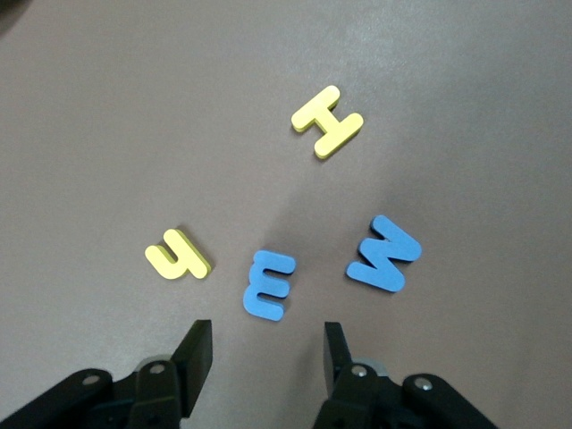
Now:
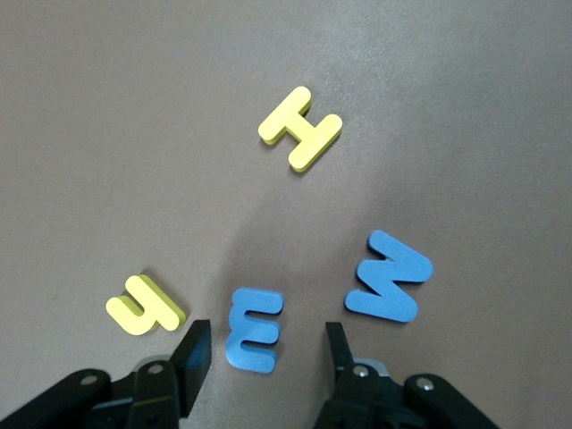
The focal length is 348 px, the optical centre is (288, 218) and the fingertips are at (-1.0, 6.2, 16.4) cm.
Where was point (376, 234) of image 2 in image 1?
[379, 218]
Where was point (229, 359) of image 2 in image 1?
[245, 307]
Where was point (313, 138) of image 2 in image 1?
[337, 132]
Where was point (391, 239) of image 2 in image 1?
[390, 224]
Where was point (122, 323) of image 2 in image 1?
[158, 268]
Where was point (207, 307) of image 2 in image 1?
[231, 263]
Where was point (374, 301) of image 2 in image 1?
[371, 272]
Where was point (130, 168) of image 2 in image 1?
[173, 137]
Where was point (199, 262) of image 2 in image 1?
[227, 224]
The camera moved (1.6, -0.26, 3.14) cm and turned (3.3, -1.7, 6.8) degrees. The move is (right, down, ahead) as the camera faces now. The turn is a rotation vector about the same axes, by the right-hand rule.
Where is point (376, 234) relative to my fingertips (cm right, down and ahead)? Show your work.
In image 1: (379, 218)
Lens distortion: small
Without the rotation = (379, 218) rotated by (-3.3, 1.7, -6.8) degrees = (391, 227)
Parallax in x = 391 - 376 = 15 px
Pixels from centre = 391 - 288 = 103 px
Depth = (focal length * move right - pixels from centre * move ahead) / parallax = (348 * 1.6 - 103 * 3.14) / 15 = (556.8 - 323.42) / 15 = 233.38 / 15 = 15.6 cm
Right of the camera = (x - centre x) * depth / focal length = (376 - 288) * 15.6 / 348 = 3.9 cm
Down from the camera = (y - centre y) * depth / focal length = (234 - 218) * 15.6 / 348 = 0.7 cm
From the fingertips = (right, down, depth) - fingertips = (3.9, 0.7, 15.6) - (-1.0, 6.2, 16.4) = (4.9, -5.5, -0.8) cm
Is that point where the fingertips would close? no
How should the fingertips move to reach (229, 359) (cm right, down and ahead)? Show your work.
In image 1: (245, 307)
Lens distortion: small
Without the rotation = (245, 307) rotated by (-3.3, 1.7, -6.8) degrees = (267, 332)
Parallax in x = 267 - 229 = 38 px
Pixels from centre = 267 - 288 = -21 px
Depth = (focal length * move right - pixels from centre * move ahead) / parallax = (348 * 1.6 - (-21) * 3.14) / 38 = (556.8 - (-65.94)) / 38 = 622.74 / 38 = 16.4 cm
Right of the camera = (x - centre x) * depth / focal length = (229 - 288) * 16.4 / 348 = -2.8 cm
Down from the camera = (y - centre y) * depth / focal length = (359 - 218) * 16.4 / 348 = 6.6 cm
From the fingertips = (right, down, depth) - fingertips = (-2.8, 6.6, 16.4) - (-1.0, 6.2, 16.4) = (-1.8, 0.4, 0.0) cm
Is that point where the fingertips would close? yes
